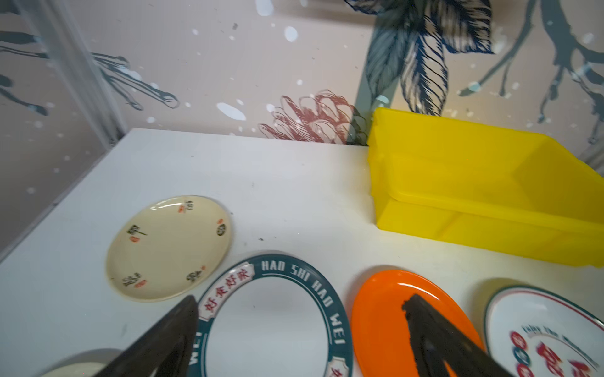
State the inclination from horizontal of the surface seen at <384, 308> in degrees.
4°
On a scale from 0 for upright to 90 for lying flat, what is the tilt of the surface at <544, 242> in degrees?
5°
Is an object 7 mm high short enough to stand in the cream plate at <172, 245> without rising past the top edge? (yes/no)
Yes
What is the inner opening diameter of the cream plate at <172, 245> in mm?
139 mm
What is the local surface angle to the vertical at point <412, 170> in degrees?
89°
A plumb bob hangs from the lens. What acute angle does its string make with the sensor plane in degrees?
45°
